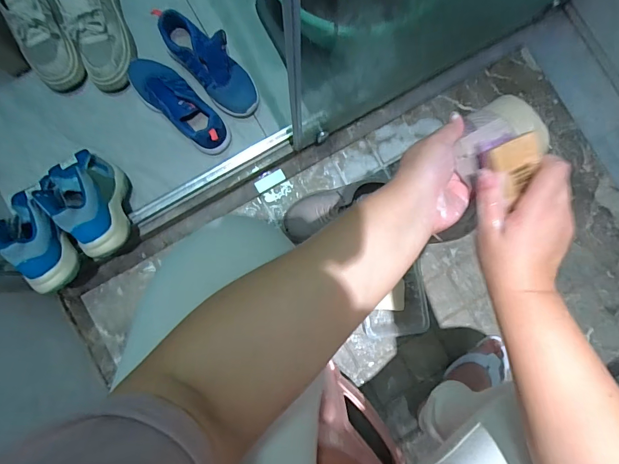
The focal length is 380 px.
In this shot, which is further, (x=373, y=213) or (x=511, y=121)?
(x=511, y=121)

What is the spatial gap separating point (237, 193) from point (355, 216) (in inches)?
24.09

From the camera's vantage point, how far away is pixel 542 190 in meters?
0.336

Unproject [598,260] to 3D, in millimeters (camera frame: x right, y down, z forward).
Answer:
(670, 66, 882)

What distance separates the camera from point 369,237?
30.3cm

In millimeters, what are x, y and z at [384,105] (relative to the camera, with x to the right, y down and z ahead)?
(184, -310, 929)

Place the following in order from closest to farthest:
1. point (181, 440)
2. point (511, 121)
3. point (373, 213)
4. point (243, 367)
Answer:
point (181, 440) → point (243, 367) → point (373, 213) → point (511, 121)

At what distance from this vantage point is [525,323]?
333 mm

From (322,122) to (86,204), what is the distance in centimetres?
48.4

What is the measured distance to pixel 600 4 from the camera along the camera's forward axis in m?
0.854

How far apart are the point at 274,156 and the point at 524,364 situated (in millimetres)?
662

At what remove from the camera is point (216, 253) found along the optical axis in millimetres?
388

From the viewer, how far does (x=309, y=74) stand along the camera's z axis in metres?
0.876

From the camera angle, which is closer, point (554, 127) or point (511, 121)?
point (511, 121)

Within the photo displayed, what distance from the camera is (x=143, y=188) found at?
35.27 inches

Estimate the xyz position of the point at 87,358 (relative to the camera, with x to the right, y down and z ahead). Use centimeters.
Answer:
(-50.6, 28.9, 86.8)

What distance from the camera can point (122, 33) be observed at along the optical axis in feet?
2.806

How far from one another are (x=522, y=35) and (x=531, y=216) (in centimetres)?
83.4

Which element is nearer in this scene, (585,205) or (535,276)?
(535,276)

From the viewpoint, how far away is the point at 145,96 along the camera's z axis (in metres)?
0.834

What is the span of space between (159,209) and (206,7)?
504 mm

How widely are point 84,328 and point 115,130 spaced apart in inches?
17.96

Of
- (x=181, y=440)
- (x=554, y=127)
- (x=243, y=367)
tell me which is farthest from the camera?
(x=554, y=127)
